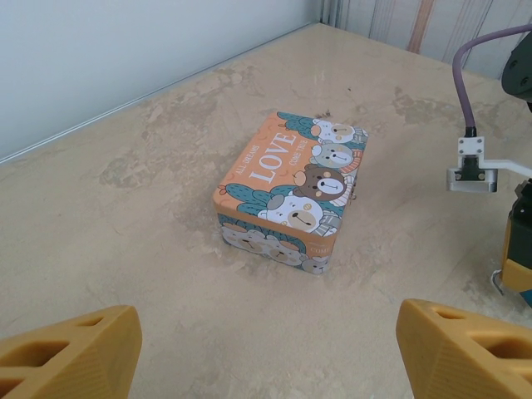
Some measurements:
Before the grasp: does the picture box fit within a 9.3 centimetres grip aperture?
no
